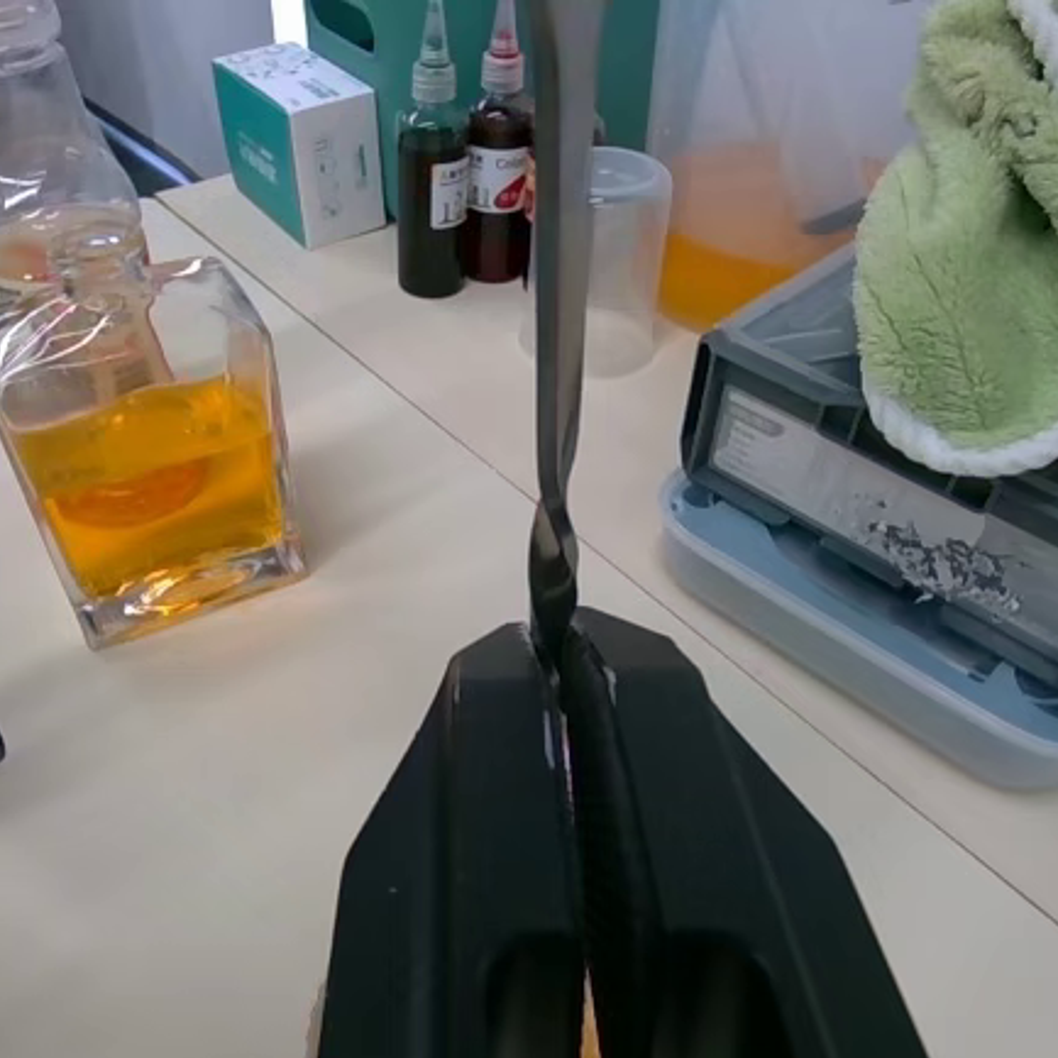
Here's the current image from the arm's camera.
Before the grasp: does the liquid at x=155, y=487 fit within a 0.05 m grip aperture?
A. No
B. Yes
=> A
